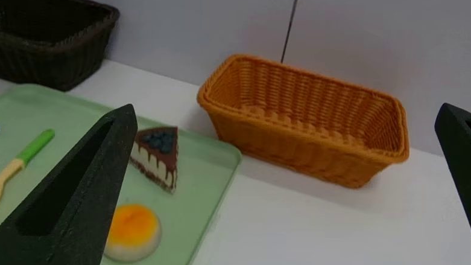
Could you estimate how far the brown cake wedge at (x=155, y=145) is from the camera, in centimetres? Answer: Approximately 48.3 cm.
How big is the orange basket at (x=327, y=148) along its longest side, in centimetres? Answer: That's around 28.5 cm.
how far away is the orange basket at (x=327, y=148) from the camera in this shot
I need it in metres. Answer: Approximately 0.494 m.
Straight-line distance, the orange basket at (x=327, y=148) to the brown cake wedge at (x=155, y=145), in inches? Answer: Roughly 8.4 in in a straight line.
